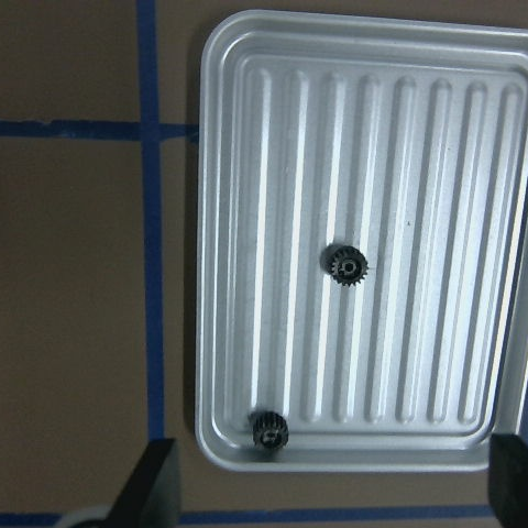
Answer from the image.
1. Straight-line distance, gripper fingertips to the small black bearing gear at pixel (x=348, y=263), in cm? Answer in JSON.
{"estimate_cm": 14.6}
2. How far ahead of the fingertips is the metal tray at pixel (x=398, y=140), measured along the gripper's pointing direction, in cm? Answer in JSON.
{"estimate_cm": 14.0}
3. Right or left: which way to slide the gripper toward the metal tray at pixel (x=398, y=140)? Answer in JSON.
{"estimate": "right"}
4. How much should the hand move up or down, in its own frame, to line up with the metal tray at pixel (x=398, y=140), in cm? Answer in JSON. Use signs: + is down.
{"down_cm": -11.2}
